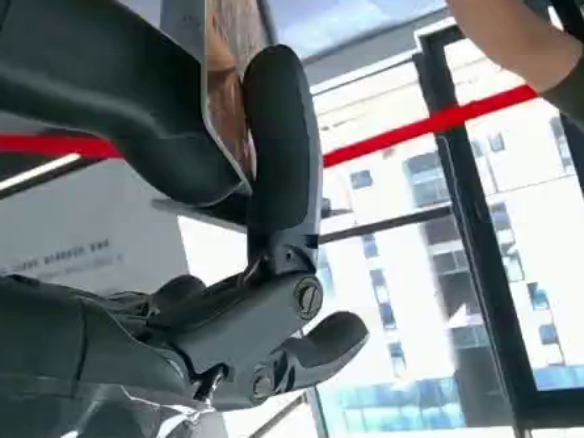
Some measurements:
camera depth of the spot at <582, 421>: 121.4 in.
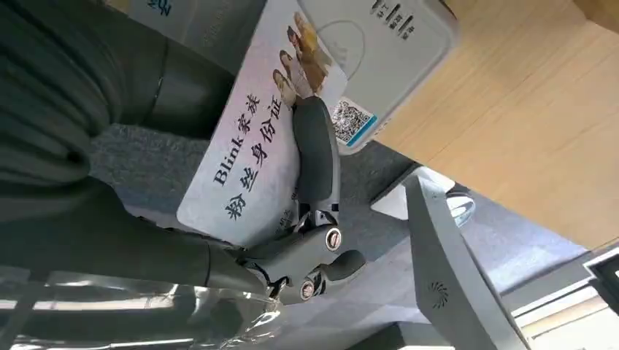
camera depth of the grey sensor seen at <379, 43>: 5.4 in.
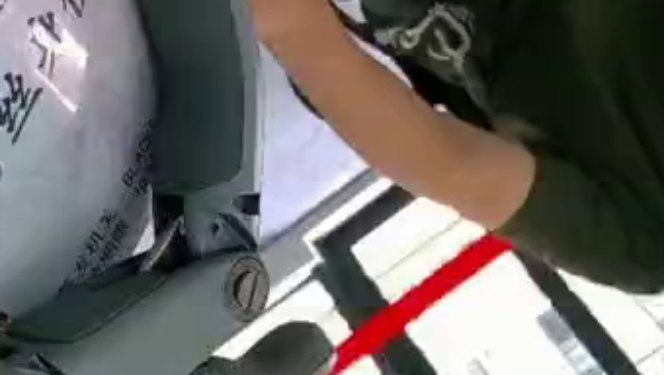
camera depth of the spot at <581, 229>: 33.3 in.
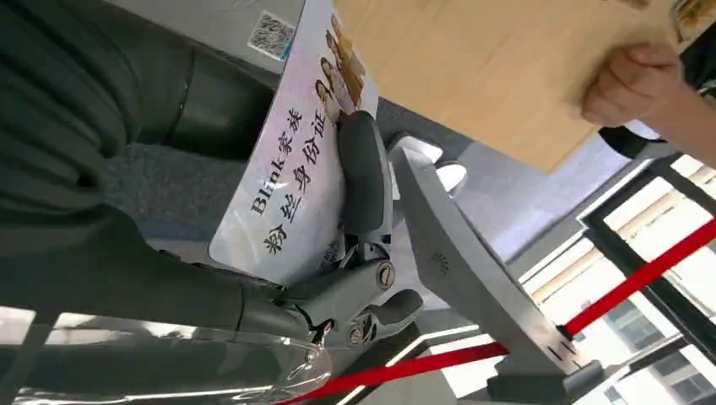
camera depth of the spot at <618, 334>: 113.7 in.
